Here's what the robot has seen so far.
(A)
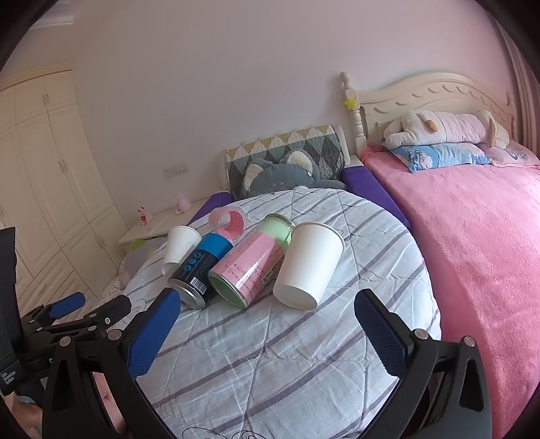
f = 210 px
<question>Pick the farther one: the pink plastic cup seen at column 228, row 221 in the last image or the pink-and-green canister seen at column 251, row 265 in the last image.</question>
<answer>pink plastic cup</answer>
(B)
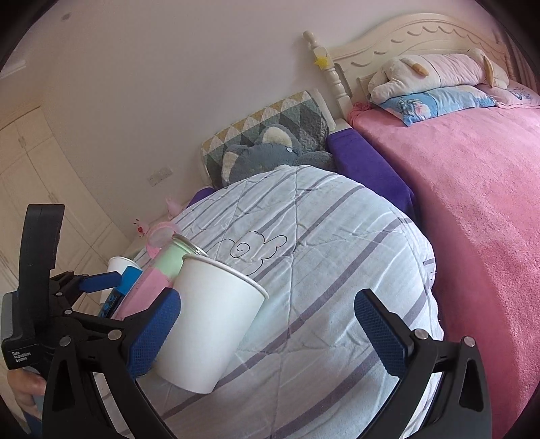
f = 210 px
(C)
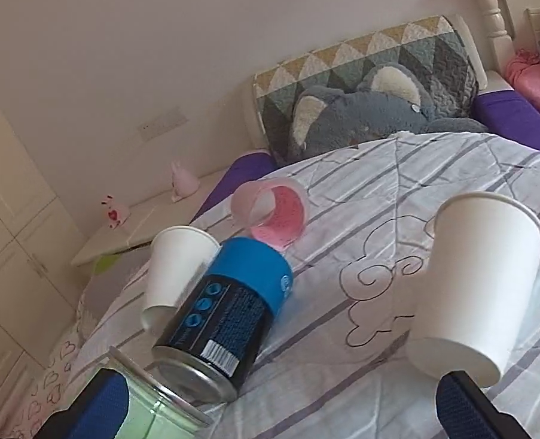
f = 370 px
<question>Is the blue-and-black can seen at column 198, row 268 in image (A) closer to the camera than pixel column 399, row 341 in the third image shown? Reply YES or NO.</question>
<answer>NO.</answer>
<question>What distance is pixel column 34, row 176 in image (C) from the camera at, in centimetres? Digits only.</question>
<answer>182.7</answer>
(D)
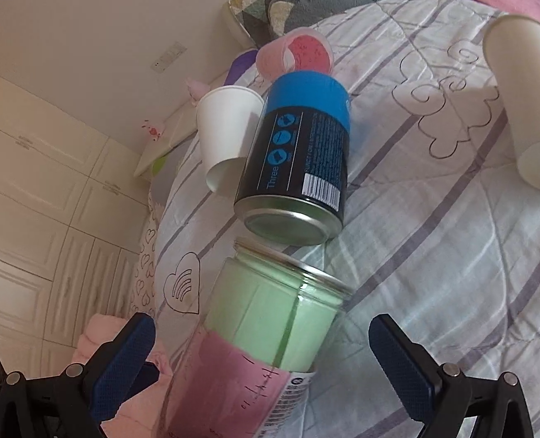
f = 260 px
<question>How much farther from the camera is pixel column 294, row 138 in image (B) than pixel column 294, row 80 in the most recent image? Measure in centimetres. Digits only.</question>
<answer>69.0</answer>
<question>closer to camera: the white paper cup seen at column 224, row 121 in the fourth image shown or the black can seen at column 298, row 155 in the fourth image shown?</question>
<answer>black can</answer>
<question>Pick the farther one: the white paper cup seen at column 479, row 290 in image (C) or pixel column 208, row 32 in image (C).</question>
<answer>pixel column 208, row 32 in image (C)</answer>
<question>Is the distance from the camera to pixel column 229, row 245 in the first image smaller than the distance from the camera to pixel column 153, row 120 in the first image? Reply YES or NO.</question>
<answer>YES.</answer>
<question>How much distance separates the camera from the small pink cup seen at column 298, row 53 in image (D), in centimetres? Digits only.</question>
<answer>22.0</answer>
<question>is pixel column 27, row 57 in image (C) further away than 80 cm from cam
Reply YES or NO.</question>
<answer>YES.</answer>
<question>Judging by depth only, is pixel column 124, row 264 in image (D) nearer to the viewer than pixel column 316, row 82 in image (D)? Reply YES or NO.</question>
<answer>NO.</answer>
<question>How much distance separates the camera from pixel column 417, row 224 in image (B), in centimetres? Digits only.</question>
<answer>40.6</answer>
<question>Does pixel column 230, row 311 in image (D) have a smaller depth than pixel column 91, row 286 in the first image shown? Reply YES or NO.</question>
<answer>YES.</answer>
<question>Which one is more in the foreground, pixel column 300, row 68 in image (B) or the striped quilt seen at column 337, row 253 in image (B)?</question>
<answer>striped quilt seen at column 337, row 253 in image (B)</answer>
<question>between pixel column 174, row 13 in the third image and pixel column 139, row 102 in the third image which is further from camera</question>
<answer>pixel column 139, row 102 in the third image</answer>
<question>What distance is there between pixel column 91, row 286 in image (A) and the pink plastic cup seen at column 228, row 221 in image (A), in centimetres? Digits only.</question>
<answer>185.7</answer>
